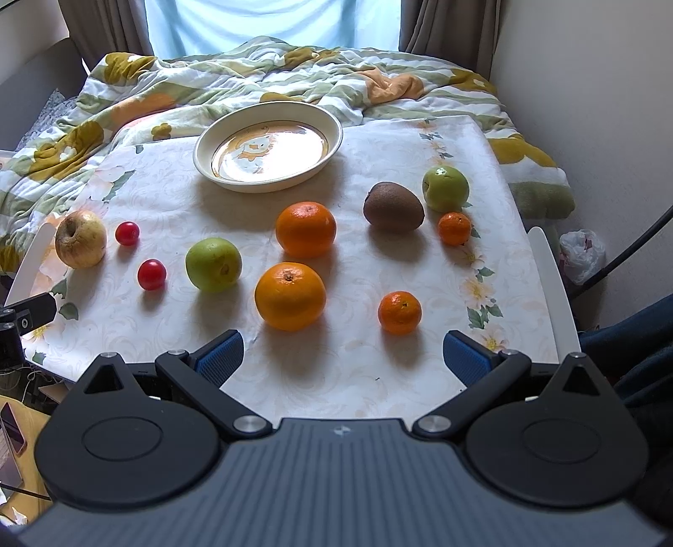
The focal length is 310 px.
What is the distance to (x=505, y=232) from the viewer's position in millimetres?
326

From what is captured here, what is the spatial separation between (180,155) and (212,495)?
481 mm

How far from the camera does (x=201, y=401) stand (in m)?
0.064

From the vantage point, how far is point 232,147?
0.410m

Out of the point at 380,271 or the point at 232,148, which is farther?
the point at 232,148

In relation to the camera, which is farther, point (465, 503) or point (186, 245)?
point (186, 245)

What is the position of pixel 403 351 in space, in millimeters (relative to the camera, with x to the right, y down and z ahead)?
(54, 78, 257)

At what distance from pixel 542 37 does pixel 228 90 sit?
108.1cm

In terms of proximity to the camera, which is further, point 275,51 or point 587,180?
point 275,51

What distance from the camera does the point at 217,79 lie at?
86.6cm

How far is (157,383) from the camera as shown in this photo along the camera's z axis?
0.252ft

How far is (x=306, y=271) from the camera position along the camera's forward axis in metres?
0.253

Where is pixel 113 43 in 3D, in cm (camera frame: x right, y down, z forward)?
(-112.0, -106.7, 94.8)

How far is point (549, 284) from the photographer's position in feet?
0.874

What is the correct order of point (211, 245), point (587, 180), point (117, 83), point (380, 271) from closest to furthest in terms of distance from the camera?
point (211, 245), point (380, 271), point (587, 180), point (117, 83)

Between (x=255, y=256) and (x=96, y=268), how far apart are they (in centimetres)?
21.4

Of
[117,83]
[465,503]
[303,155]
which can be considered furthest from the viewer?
[117,83]

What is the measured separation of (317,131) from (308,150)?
0.046m

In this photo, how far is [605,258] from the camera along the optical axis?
0.601 metres

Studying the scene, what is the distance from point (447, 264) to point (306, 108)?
30.4 cm

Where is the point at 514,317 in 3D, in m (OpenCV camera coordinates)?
(0.168, 0.056, 0.268)

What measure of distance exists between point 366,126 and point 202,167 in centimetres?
26.3

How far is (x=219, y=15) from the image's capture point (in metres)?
1.125
